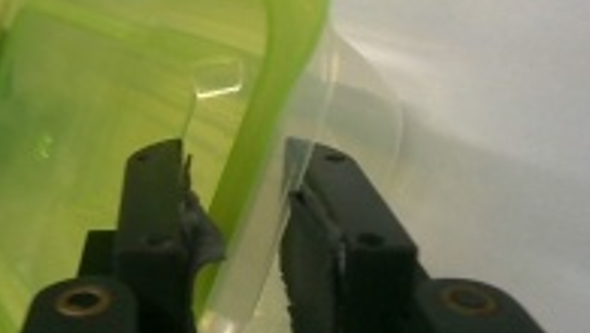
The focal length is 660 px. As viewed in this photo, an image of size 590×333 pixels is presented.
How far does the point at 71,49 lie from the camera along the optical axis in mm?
182

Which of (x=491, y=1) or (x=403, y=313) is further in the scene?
(x=491, y=1)

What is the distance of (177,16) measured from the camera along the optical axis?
0.15m

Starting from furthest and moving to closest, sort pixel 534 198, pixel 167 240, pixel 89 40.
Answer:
pixel 89 40, pixel 534 198, pixel 167 240

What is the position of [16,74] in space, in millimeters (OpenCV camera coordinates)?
(-88, -30, 198)

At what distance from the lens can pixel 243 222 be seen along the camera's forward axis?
0.09 metres

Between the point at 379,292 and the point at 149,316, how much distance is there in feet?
0.08

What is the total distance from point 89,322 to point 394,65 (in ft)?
0.36

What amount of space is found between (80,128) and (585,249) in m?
0.13

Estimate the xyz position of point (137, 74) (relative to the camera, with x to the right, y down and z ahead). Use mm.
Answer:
(-41, -24, 167)

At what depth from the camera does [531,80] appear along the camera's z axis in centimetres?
13.7

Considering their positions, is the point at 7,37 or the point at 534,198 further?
the point at 7,37

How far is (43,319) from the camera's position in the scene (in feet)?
0.21

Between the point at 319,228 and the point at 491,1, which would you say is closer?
the point at 319,228

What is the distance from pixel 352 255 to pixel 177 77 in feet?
0.31

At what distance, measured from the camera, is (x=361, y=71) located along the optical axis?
159 millimetres

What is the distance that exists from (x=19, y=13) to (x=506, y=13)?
0.454ft

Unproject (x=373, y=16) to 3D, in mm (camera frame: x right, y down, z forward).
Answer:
(18, -37, 166)

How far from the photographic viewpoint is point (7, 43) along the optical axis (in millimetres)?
198

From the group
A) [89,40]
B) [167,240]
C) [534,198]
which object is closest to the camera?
[167,240]

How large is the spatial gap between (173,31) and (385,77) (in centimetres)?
5.1

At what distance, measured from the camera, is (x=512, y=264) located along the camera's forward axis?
130 mm

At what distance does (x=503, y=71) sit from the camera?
0.463 ft
